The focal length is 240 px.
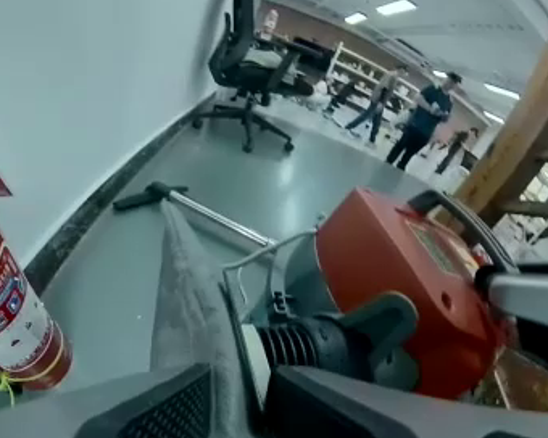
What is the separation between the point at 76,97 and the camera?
38.7 cm

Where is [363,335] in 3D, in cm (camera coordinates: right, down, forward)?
(5.7, 7.1, 13.8)

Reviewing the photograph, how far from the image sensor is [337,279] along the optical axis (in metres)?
0.190

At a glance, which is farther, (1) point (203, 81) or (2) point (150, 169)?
(1) point (203, 81)

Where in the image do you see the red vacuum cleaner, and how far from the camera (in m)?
(402, 280), 0.146 m

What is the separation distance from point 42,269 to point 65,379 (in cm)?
23.9

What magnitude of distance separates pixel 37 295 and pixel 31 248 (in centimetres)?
10.6

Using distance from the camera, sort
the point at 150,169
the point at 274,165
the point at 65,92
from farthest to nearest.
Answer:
the point at 274,165
the point at 150,169
the point at 65,92

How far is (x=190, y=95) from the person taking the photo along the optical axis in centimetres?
134.3

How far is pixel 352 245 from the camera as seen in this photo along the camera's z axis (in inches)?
7.52

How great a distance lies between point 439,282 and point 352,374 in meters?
0.085

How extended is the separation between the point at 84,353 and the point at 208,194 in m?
0.702

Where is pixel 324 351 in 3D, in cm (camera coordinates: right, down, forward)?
(3.1, 7.5, 12.6)

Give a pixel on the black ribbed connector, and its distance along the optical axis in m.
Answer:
[332, 337], 0.135 m

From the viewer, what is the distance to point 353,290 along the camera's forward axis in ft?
0.566

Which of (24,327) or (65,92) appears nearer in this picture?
(24,327)

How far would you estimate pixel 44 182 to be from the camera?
35.8 cm

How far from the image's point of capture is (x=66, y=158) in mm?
416

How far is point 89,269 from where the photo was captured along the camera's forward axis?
0.472 meters
